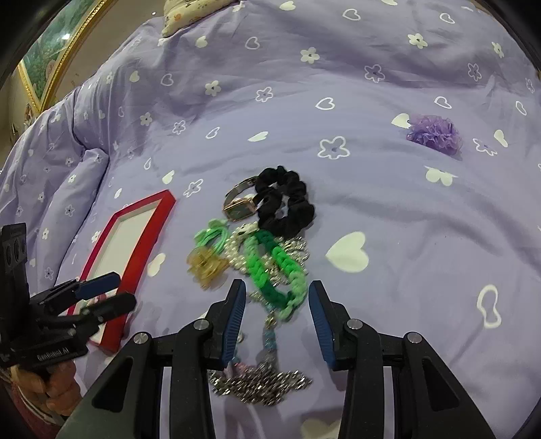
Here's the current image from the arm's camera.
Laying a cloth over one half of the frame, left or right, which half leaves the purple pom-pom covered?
right
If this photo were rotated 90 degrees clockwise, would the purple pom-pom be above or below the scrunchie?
below
